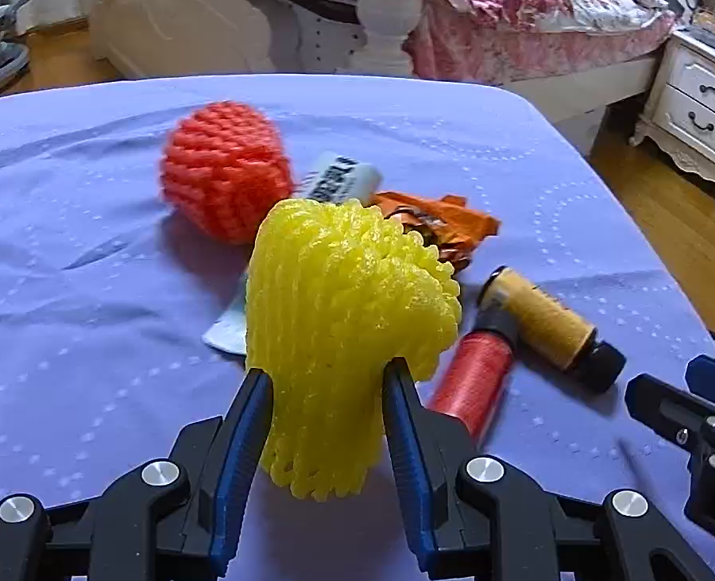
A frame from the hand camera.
Comparing the surface at (659, 410) with the surface at (18, 253), the object at greater depth is the surface at (18, 253).
The estimated depth of the surface at (334, 381) from the camera is 11.3 cm.
The depth of the surface at (141, 262) exceeds that of the surface at (134, 528) by 15.3 cm.
The Euclidean distance from the surface at (18, 253) to the surface at (134, 528) measures 20.8 cm.
The surface at (535, 21) lies at roughly 81.9 cm from the camera.
